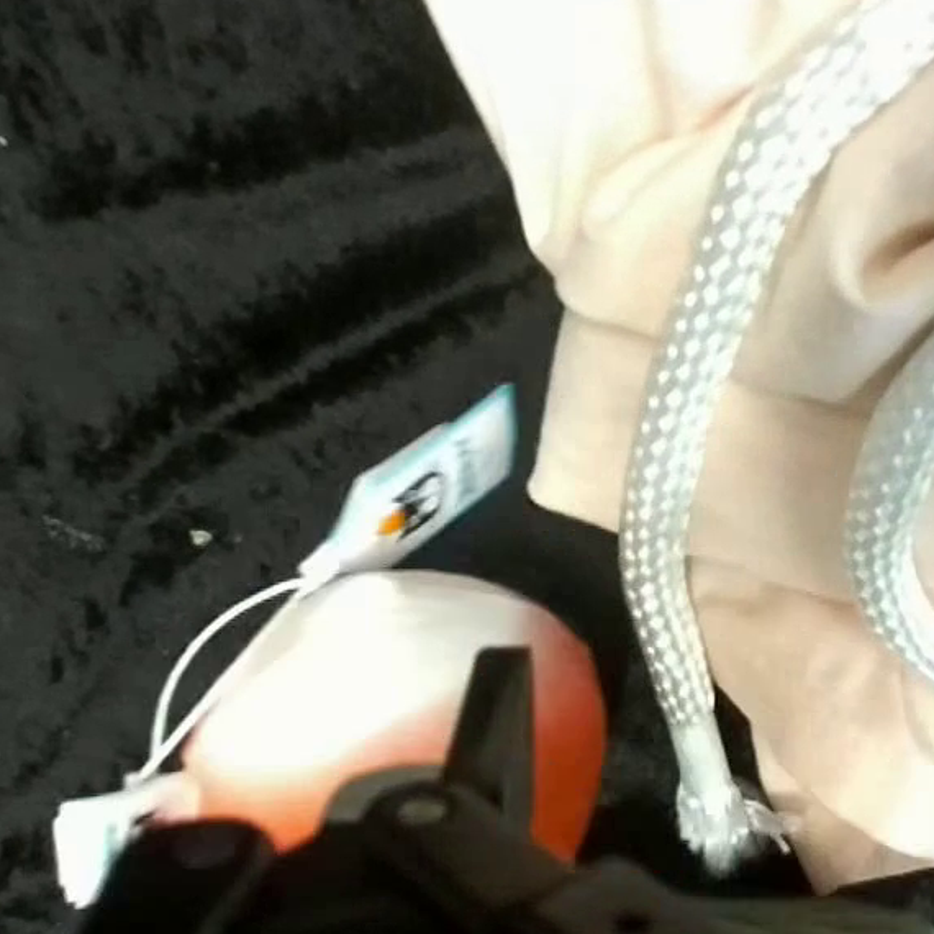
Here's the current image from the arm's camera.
the paper tag seen at [441, 472], width
Tell me briefly.
Around 0.8 in, I'd say.
Length of the paper tag seen at [441, 472] (longest side)? Tell me briefly.
Around 2.4 in long.
